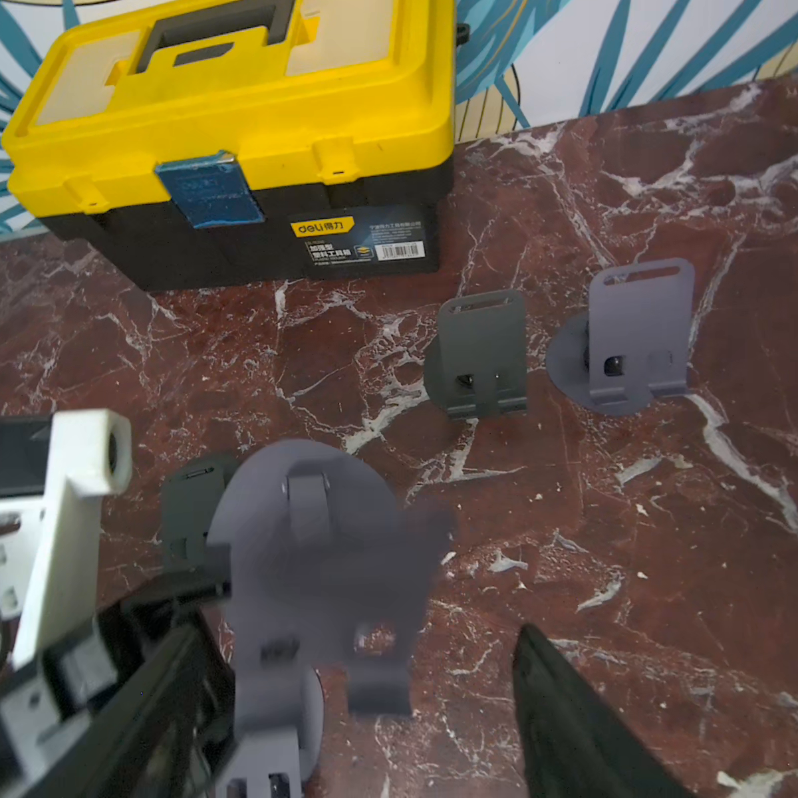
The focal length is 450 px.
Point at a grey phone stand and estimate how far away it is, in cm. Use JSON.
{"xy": [618, 353], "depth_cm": 29.9}
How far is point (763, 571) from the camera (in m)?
0.28
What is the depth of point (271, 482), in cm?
19.8
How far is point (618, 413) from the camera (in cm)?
33.7
